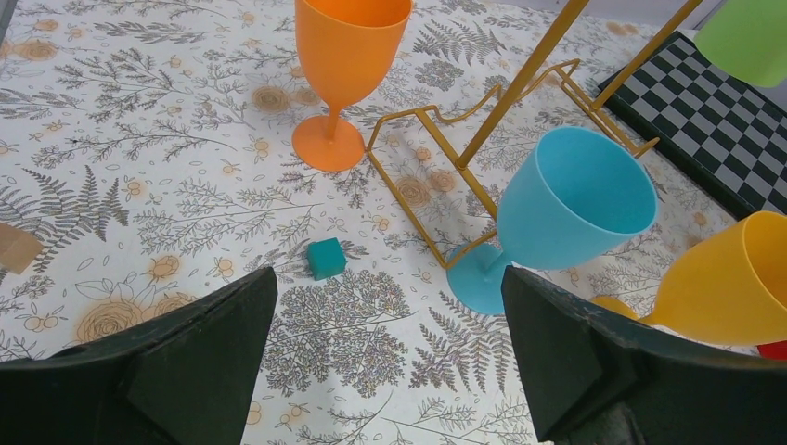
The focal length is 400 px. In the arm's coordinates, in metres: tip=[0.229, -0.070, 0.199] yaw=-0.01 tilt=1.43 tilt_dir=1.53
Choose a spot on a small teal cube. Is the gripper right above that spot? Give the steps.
Small teal cube: at (323, 252)
Spot straight below the gripper: (331, 376)
Error right in the image ≈ -0.018 m
Error up in the image ≈ 0.093 m
Image right, in the arm's axes = (cos(yaw), sin(yaw)) = (cos(-0.01), sin(-0.01)) = (1.000, -0.010)
Image up, in the arm's axes = (-sin(yaw), cos(yaw)) = (0.010, 1.000)
Move = error right × image right + error up × image up = -0.018 × (1.000, -0.010) + 0.093 × (0.010, 1.000) = (-0.017, 0.093) m
Goal = tip + move = (0.229, -0.070) + (-0.017, 0.093) = (0.212, 0.023) m
Distance to move = √((-0.017)² + 0.093²) = 0.095 m
Lined up (within 0.02 m)? 0.095 ≥ 0.02, so no
